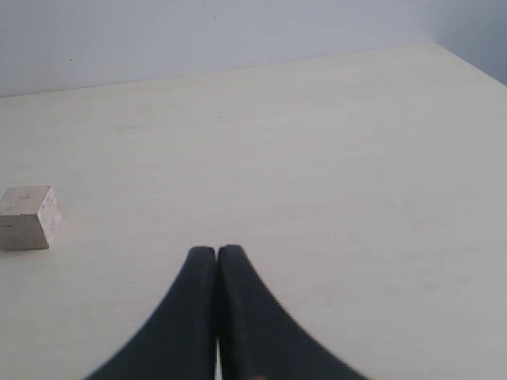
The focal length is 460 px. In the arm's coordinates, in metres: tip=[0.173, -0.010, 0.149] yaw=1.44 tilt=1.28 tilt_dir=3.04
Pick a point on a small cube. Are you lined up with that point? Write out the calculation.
Small cube: pixel (27, 217)
Going straight down, the gripper lands: below the image
Offset right in the image: about -0.159 m
Offset up in the image: about 0.192 m
Image right, in the arm's axes = (cos(yaw), sin(yaw)) = (cos(1.44), sin(1.44)) = (0.130, 0.991)
Image up, in the arm's axes = (-sin(yaw), cos(yaw)) = (-0.991, 0.130)
Move = offset right * image right + offset up * image up = -0.159 * (0.130, 0.991) + 0.192 * (-0.991, 0.130) = (-0.211, -0.133) m
Target = tip + move = (0.173, -0.010) + (-0.211, -0.133) = (-0.038, -0.143) m
Length of the move = sqrt((-0.211)^2 + (-0.133)^2) = 0.249 m
Lined up (within 0.02 m)? 0.249 >= 0.02, so no
